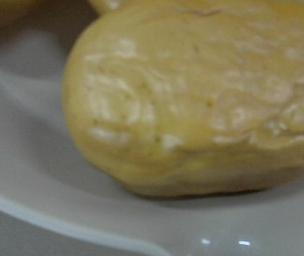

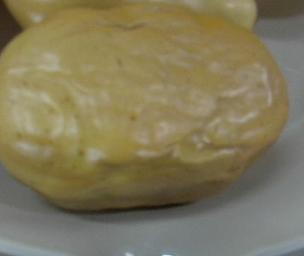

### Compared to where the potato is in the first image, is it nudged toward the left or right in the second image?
left

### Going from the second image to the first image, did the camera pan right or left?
left

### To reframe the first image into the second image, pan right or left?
right

